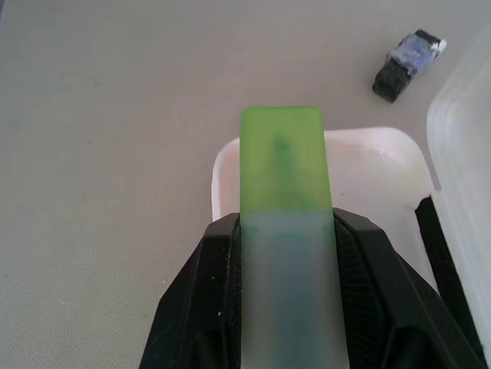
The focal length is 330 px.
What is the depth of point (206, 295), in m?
0.06
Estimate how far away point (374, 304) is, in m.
0.06
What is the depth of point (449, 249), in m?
0.12
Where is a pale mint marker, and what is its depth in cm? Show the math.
Pixel: (293, 330)
Endpoints: (242, 251), (334, 251)
Apparent span = 334 − 242 = 92 px
Actual span ≈ 2.3 cm
Depth = focal length × actual span ÷ apparent span = 330 × 2.3 ÷ 92 = 8.2 cm
